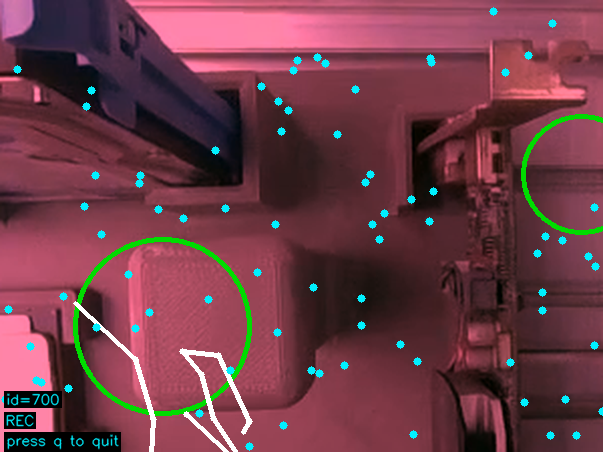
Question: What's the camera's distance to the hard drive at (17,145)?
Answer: 7.0 inches

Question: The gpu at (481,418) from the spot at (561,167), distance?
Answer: 4.4 inches

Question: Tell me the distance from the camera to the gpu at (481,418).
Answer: 7.5 inches

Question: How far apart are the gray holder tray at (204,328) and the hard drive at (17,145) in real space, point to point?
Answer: 2.7 inches

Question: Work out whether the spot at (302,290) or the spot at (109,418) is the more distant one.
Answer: The spot at (109,418)

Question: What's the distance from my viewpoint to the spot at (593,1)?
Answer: 10.7 inches

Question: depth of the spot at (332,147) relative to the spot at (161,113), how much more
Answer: 3.7 inches

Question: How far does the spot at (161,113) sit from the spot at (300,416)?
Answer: 5.1 inches

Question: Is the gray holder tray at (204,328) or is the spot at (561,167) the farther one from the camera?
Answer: The spot at (561,167)

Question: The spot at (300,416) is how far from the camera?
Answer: 10.7 inches

